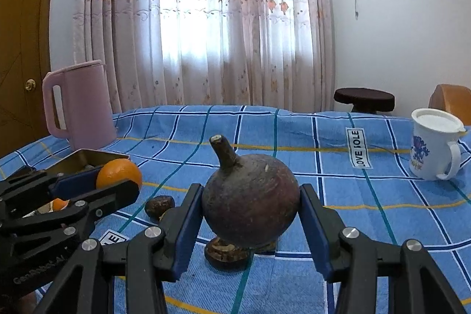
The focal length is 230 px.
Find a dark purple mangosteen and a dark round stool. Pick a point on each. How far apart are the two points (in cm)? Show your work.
Dark purple mangosteen: at (249, 210), depth ≈ 9.2 cm
Dark round stool: at (364, 98), depth ≈ 176.5 cm
Difference across the image ≈ 104.6 cm
Depth difference = 176.5 - 9.2 = 167.3 cm
Straight-line distance = √(difference across the image² + depth difference²) = √(104.6² + 167.3²) = 197.3 cm
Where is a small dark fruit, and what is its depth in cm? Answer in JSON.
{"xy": [159, 204], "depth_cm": 23.9}
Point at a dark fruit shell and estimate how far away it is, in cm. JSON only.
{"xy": [225, 251], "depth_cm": 17.8}
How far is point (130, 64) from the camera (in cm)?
101.4
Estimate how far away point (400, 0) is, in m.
1.65
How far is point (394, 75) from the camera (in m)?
1.97
